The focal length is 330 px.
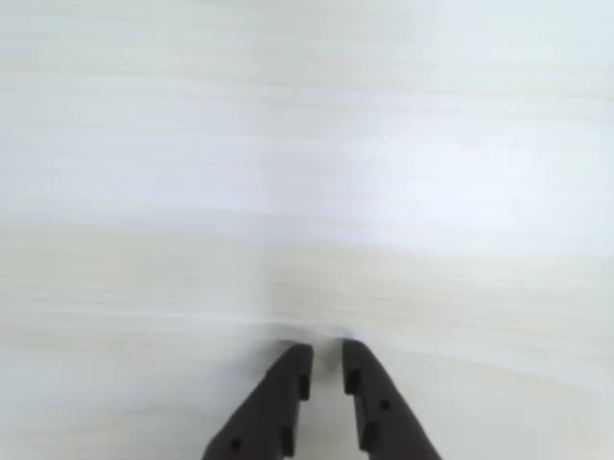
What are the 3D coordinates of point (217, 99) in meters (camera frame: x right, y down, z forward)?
(-0.022, -0.053, 0.115)

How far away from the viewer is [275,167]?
11.5 centimetres

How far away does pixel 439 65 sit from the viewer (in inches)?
4.41

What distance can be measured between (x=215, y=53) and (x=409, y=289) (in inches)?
4.15

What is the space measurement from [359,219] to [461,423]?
0.08 metres

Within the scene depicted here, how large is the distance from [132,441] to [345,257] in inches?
3.98

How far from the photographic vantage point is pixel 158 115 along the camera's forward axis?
0.12 meters

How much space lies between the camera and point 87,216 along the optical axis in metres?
0.12

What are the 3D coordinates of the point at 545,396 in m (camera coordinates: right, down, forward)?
(0.089, 0.049, 0.111)

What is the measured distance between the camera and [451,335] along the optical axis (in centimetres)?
11.3

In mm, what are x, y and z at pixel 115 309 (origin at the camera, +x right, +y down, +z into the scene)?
(-58, 20, 118)

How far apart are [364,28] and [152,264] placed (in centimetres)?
10.9

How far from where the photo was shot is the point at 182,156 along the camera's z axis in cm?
11.6

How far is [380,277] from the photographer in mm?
114

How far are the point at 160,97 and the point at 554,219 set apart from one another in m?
0.14

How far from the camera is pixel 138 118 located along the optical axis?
0.12 metres

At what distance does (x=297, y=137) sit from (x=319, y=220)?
3.0 centimetres

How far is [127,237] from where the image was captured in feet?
0.39
